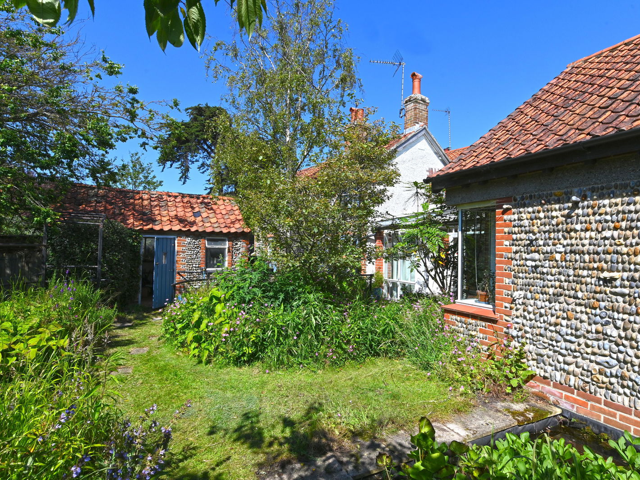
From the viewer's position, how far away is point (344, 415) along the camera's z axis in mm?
4193

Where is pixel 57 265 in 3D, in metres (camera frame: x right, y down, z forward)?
(-7.21, 0.69, 10.55)

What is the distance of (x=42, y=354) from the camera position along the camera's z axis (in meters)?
4.21

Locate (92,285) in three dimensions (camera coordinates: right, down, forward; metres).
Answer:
(-4.63, 0.92, 7.80)

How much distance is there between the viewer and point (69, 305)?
6262 millimetres

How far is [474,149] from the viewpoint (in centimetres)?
642

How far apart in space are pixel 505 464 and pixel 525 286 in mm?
3348

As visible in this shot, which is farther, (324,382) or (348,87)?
(348,87)

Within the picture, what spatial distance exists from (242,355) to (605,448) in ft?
15.8

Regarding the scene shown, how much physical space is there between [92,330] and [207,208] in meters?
10.5

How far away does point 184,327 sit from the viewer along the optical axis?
7021 mm

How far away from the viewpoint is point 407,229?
7960 mm

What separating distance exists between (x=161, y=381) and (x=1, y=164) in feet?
22.0

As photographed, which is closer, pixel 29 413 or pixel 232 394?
pixel 29 413

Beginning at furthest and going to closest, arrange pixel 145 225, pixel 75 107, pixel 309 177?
pixel 145 225, pixel 75 107, pixel 309 177

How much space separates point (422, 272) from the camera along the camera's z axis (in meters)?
9.98

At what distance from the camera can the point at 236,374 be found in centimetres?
574

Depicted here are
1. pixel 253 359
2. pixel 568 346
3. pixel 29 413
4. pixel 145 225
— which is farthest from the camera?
pixel 145 225

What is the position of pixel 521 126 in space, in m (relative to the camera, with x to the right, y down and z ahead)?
(3.22, -1.81, 6.05)

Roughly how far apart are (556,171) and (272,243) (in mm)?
4735

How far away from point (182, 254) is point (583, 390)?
471 inches

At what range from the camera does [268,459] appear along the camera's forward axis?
352 cm
